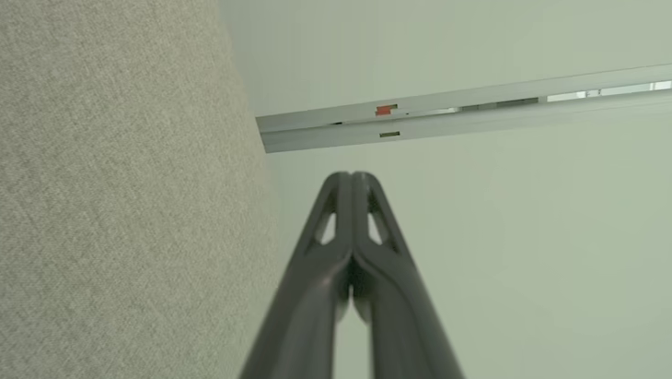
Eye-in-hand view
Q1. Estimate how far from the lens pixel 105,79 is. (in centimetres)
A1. 21.9 centimetres

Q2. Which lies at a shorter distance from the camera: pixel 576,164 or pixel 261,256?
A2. Pixel 261,256

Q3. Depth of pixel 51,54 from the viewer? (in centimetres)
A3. 18.6 centimetres

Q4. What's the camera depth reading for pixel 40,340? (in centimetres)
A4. 17.6 centimetres

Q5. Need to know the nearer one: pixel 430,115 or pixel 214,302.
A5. Pixel 214,302

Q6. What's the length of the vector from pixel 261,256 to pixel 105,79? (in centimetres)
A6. 22.5 centimetres

